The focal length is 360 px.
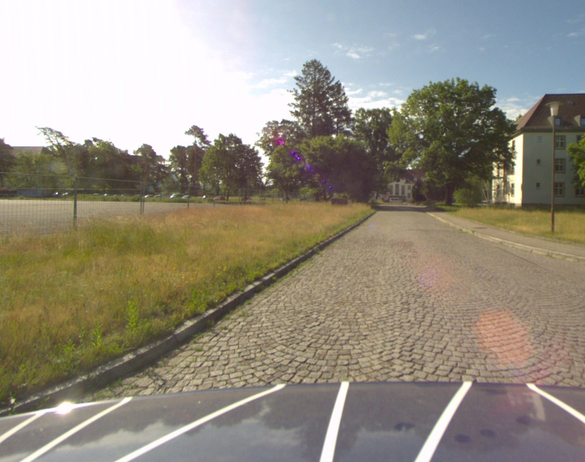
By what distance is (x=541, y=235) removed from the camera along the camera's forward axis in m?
13.2

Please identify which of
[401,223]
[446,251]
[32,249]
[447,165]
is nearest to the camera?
[32,249]

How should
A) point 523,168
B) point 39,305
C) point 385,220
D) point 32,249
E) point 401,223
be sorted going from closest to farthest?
point 39,305
point 32,249
point 401,223
point 385,220
point 523,168

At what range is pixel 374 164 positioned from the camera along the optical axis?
55.0 meters

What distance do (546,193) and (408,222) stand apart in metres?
37.3

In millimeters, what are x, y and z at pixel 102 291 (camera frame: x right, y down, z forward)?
(-2495, 790, 5425)

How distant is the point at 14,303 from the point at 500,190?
67.0 m

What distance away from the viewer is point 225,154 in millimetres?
58882

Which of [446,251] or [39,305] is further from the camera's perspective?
[446,251]

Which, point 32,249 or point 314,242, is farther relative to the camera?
point 314,242

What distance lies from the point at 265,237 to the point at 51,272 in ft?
18.2

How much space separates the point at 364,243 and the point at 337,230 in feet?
10.8

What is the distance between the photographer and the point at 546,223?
17.2 metres

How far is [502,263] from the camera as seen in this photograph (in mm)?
9037

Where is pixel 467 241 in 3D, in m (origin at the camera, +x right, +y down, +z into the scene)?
(7.13, 0.44, 13.84)

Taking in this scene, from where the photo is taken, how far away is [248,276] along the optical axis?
7.14 metres

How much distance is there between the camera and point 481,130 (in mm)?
45587

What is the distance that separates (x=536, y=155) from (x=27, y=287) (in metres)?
59.1

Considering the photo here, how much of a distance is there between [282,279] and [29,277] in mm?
4184

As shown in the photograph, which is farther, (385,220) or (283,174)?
(283,174)

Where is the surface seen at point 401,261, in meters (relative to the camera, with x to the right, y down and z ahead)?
(2.98, 0.80, 9.48)

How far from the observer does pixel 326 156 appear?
53.5 m

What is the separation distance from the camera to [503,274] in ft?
25.0
